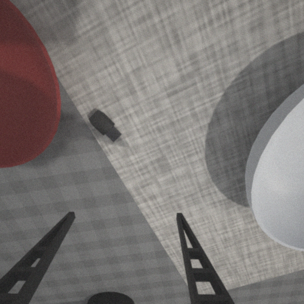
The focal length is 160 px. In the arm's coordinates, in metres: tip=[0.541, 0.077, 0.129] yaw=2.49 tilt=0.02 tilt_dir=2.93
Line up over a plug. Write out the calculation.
Plug: at (105, 125)
Spot straight below the gripper: (136, 156)
Gap right in the image ≈ -0.030 m
Gap up in the image ≈ 0.039 m
Image right, in the arm's axes = (cos(yaw), sin(yaw)) = (cos(2.49), sin(2.49)) = (-0.795, 0.606)
Image up, in the arm's axes = (-sin(yaw), cos(yaw)) = (-0.606, -0.795)
Move = gap right · image right + gap up · image up = -0.030 · (-0.795, 0.606) + 0.039 · (-0.606, -0.795) = (0.000, -0.049) m
New position = tip + move = (0.541, 0.077) + (0.000, -0.049) = (0.541, 0.028) m
Distance to move = √(0.000² + (-0.049)²) = 0.049 m
Lined up already (within 0.02 m)? 0.049 ≥ 0.02, so no
